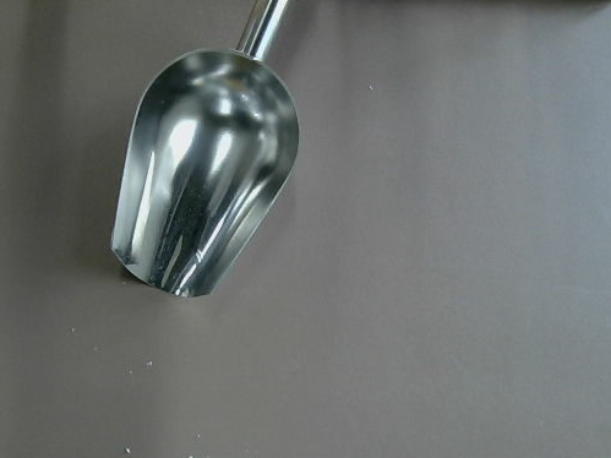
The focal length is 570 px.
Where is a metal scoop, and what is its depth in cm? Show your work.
Pixel: (213, 148)
Endpoints: (137, 112), (296, 146)
Size in pixels = sqrt((296 - 137)^2 + (146 - 112)^2) = 163 px
Actual size: about 9.5 cm
Depth = focal length * actual size / size in pixels = 570 * 9.5 / 163 = 33.2 cm
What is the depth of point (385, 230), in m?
0.36
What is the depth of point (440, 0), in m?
0.38
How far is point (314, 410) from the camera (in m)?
0.36
